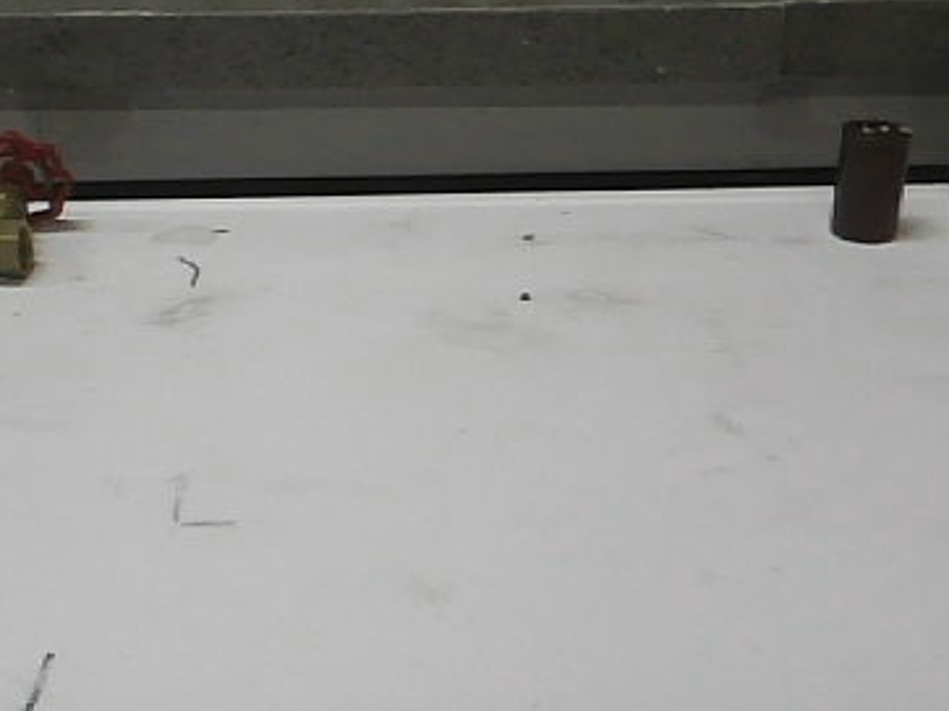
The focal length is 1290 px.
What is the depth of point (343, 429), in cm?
45.6
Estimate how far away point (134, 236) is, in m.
0.618
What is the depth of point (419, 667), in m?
0.343
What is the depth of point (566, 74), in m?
0.628
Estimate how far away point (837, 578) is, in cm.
37.7
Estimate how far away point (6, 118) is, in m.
0.649
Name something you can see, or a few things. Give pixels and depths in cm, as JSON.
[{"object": "dark brown cylindrical capacitor", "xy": [871, 158], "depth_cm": 57.5}, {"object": "brass valve red handwheel", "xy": [16, 181], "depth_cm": 60.0}]
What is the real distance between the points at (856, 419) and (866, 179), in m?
0.161
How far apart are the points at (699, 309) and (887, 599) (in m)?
0.188
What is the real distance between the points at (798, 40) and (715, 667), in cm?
37.1
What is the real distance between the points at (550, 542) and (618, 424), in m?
0.074
